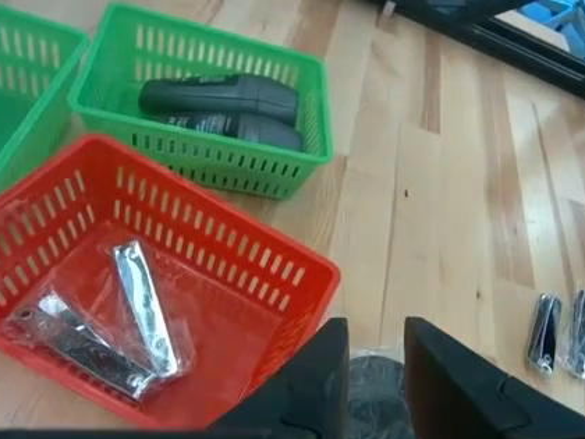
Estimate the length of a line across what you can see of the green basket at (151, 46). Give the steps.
Physical size ≈ 15.0 cm
Edges: (83, 71), (331, 141)
Size in pixels = sqrt((331 - 83)^2 + (141 - 71)^2) = 258 px
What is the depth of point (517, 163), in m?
0.471
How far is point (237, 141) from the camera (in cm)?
26.9
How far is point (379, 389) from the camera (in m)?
0.272
